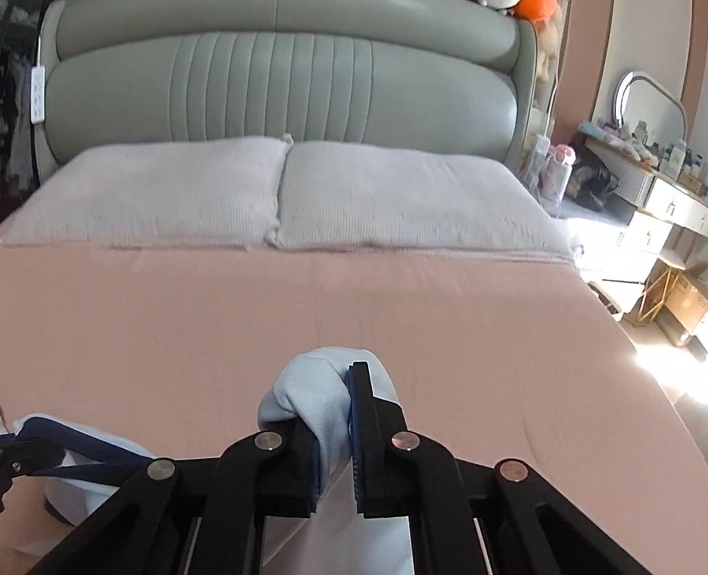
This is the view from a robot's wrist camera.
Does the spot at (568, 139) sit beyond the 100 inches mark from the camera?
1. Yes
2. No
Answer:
2. No
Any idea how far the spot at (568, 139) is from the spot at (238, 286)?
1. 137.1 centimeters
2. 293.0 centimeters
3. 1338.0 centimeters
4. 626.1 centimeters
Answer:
1. 137.1 centimeters
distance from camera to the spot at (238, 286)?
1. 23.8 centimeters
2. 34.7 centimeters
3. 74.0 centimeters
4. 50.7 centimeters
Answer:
4. 50.7 centimeters
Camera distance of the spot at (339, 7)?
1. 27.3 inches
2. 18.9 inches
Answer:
1. 27.3 inches
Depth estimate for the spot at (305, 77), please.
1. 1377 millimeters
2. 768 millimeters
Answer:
2. 768 millimeters
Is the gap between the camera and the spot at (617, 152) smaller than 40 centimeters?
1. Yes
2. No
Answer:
2. No
